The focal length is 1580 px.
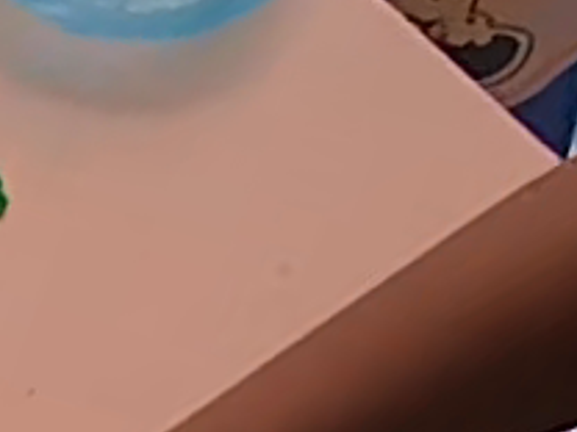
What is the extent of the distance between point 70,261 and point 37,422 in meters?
0.061

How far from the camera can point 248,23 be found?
593 mm

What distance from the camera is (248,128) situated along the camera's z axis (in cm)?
57.9

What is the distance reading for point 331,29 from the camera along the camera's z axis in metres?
0.596

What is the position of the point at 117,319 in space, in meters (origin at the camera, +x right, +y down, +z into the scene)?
(-0.059, 0.036, 0.547)

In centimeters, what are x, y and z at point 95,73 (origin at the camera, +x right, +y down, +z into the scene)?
(-7.1, -5.2, 58.0)

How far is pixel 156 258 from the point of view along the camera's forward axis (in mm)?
557

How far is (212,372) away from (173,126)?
0.316 ft

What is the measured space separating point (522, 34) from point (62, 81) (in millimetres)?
238

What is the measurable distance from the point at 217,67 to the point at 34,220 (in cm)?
8.9

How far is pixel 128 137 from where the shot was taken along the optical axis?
0.576 metres

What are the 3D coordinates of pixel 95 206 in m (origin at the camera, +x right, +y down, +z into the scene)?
(-0.069, -0.003, 0.564)

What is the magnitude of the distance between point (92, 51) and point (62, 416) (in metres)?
0.139

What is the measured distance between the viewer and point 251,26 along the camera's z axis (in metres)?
0.592

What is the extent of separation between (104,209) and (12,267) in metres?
0.039

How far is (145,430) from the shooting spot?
52.9cm

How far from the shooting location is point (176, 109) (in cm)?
58.1

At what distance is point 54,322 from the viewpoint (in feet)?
1.786
